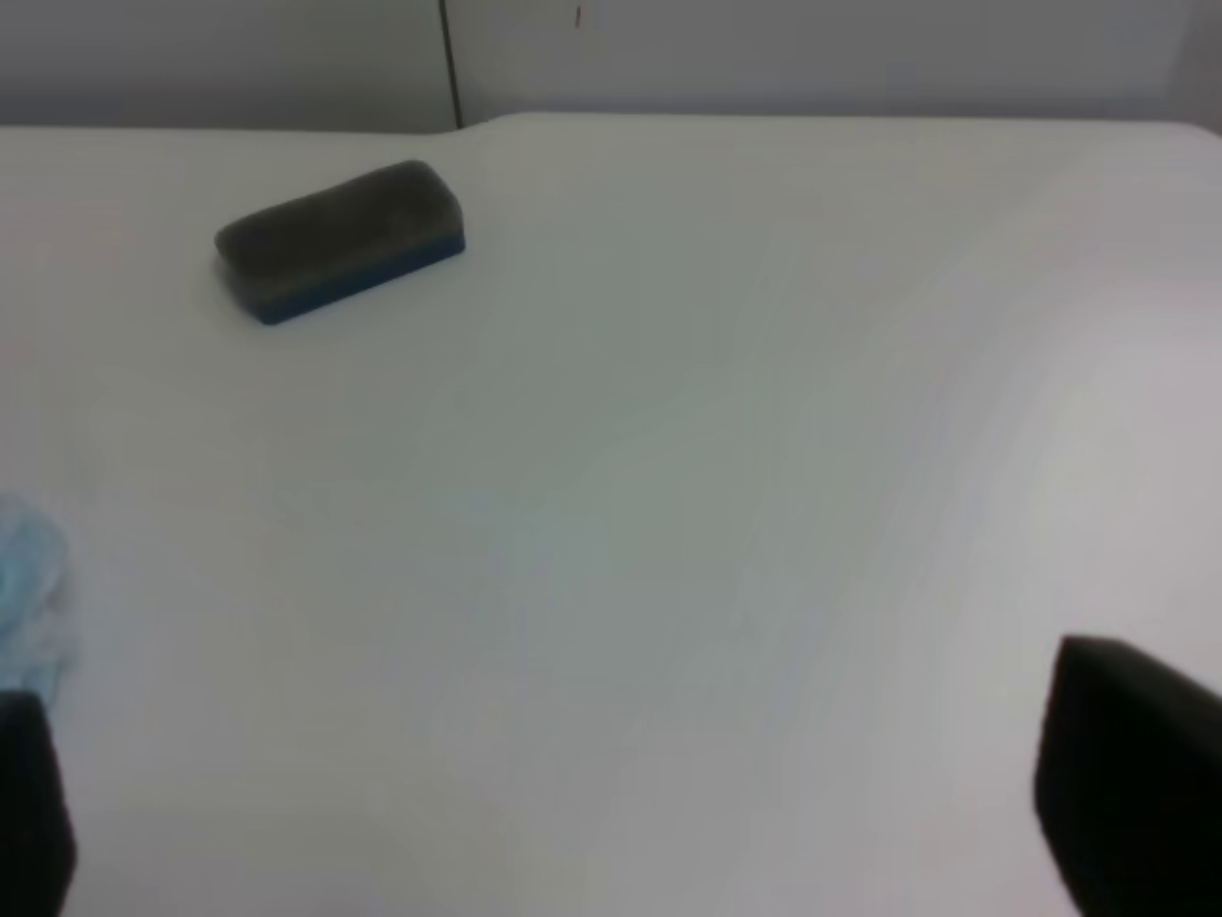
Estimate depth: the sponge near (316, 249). 54.2 cm
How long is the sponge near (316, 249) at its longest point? 11.3 cm
